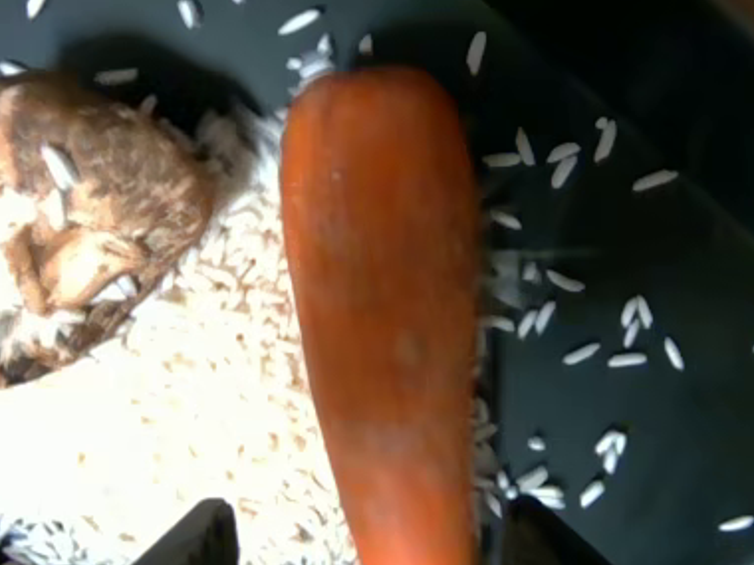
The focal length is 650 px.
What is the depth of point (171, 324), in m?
0.12
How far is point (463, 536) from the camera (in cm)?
11.0
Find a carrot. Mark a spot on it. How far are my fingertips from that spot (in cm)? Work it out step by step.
Where the fingertips would meet: pixel (361, 530), depth ≈ 9.5 cm
Carrot: pixel (377, 169), depth ≈ 8.7 cm
Forward = object depth − fingertip depth = 8.7 − 9.5 = -0.8 cm
Right of the fingertips ≈ 0.2 cm
Down from the fingertips ≈ -5.2 cm
Distance = √(forward² + right² + down²) = √((-0.8)² + 0.2² + (-5.2)²) = 5.3 cm
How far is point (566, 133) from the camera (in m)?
0.11
